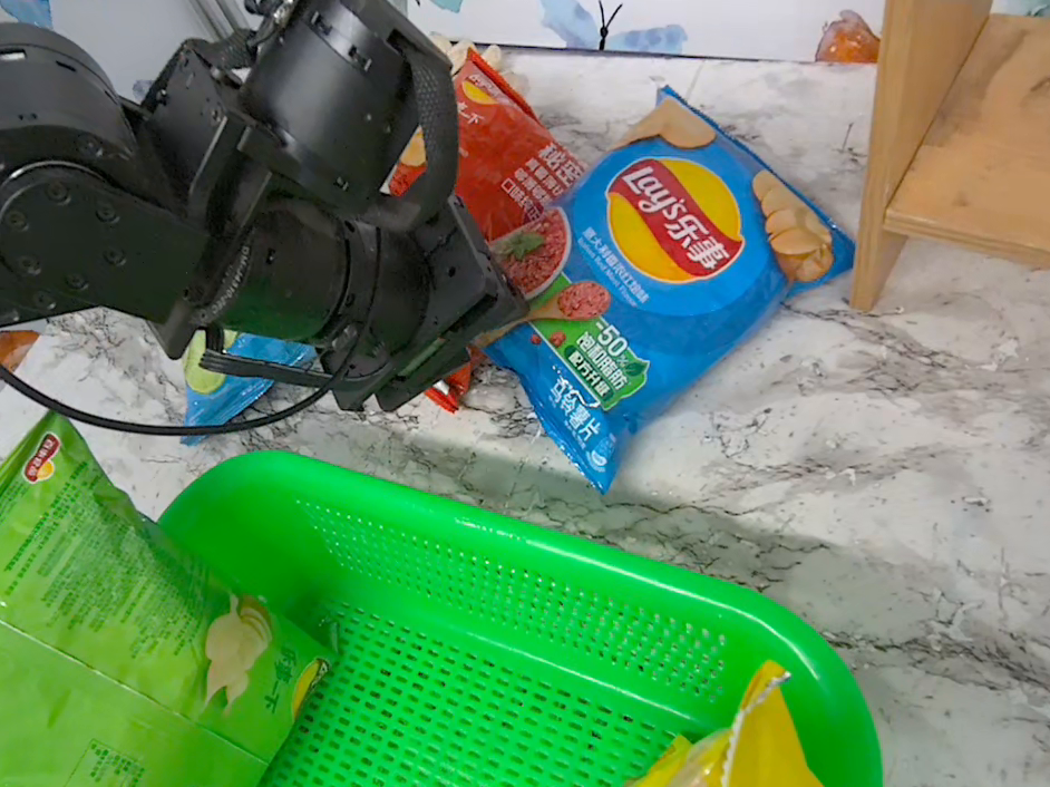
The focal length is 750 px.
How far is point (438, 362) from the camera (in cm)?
35.6
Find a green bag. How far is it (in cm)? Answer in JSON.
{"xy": [67, 678], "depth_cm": 32.3}
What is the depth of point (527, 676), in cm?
41.7
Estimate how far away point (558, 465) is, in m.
0.474
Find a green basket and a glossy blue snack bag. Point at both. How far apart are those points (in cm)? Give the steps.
Green basket: at (535, 654), depth ≈ 41.7 cm
Glossy blue snack bag: at (654, 270), depth ≈ 43.0 cm
Difference in the image plane ≈ 21.5 cm
Depth difference = 43.0 - 41.7 = 1.3 cm
Straight-line distance = sqrt(difference in the image plane^2 + depth difference^2) = sqrt(21.5^2 + 1.3^2) = 21.5 cm
